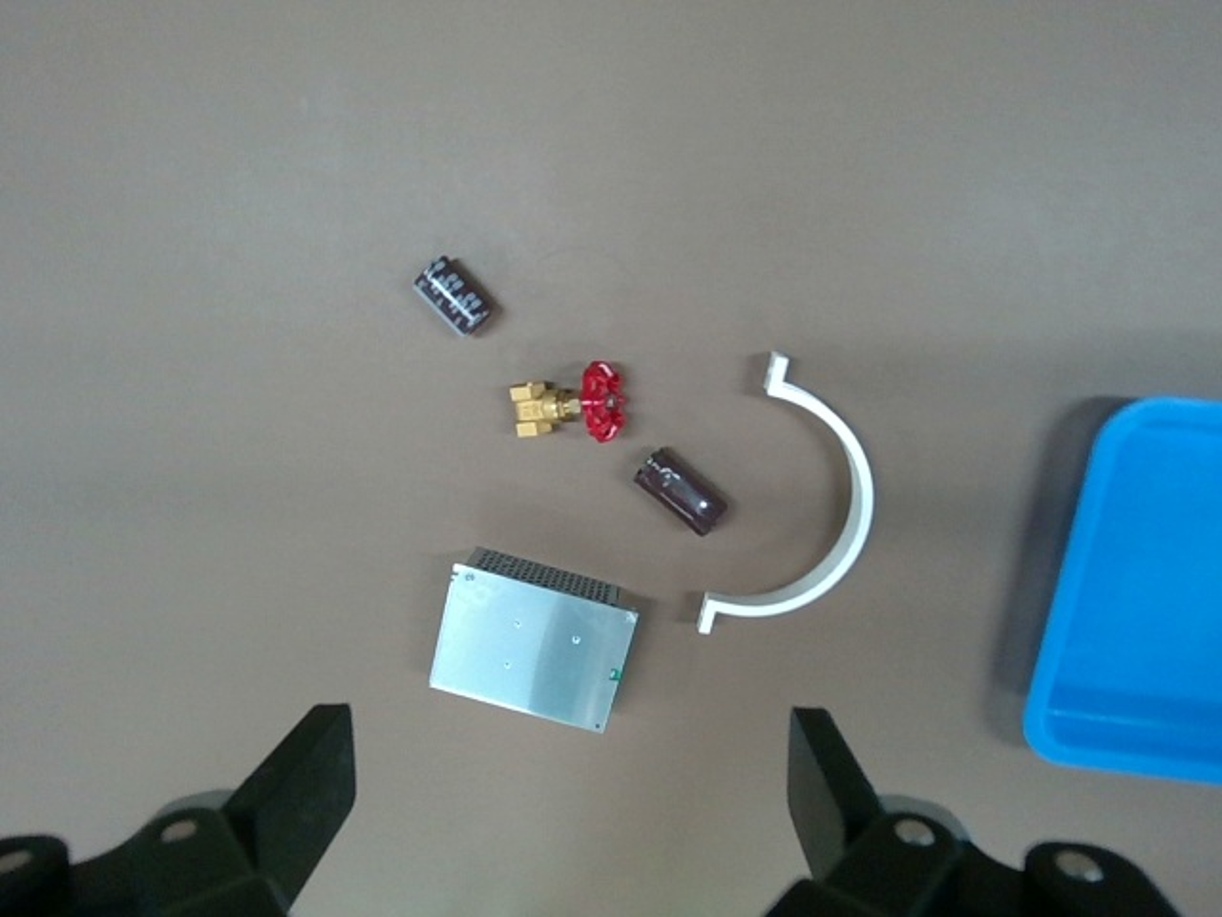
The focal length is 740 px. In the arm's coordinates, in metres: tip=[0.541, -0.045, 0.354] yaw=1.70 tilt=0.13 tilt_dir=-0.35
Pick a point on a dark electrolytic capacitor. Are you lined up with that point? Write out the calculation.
Dark electrolytic capacitor: at (663, 476)
Where the gripper would land: (633, 451)
Gap right in the image ≈ 0.021 m
Gap up in the image ≈ -0.012 m
Image right, in the arm's axes = (cos(yaw), sin(yaw)) = (cos(1.70), sin(1.70)) = (-0.129, 0.992)
Image up, in the arm's axes = (-sin(yaw), cos(yaw)) = (-0.992, -0.129)
Move = gap right * image right + gap up * image up = 0.021 * (-0.129, 0.992) + (-0.012) * (-0.992, -0.129) = (0.009, 0.022) m
Target = tip + move = (0.541, -0.045) + (0.009, 0.022) = (0.550, -0.023) m
Length of the move = sqrt(0.009^2 + 0.022^2) = 0.024 m
Lined up (within 0.02 m)? 0.024 >= 0.02, so no
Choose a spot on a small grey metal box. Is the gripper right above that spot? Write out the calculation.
Small grey metal box: at (531, 640)
Where the gripper would land: (633, 451)
Gap right in the image ≈ -0.071 m
Gap up in the image ≈ -0.126 m
Image right, in the arm's axes = (cos(yaw), sin(yaw)) = (cos(1.70), sin(1.70)) = (-0.129, 0.992)
Image up, in the arm's axes = (-sin(yaw), cos(yaw)) = (-0.992, -0.129)
Move = gap right * image right + gap up * image up = -0.071 * (-0.129, 0.992) + (-0.126) * (-0.992, -0.129) = (0.134, -0.054) m
Target = tip + move = (0.541, -0.045) + (0.134, -0.054) = (0.675, -0.099) m
Length of the move = sqrt(0.134^2 + (-0.054)^2) = 0.144 m
Lined up (within 0.02 m)? 0.144 >= 0.02, so no
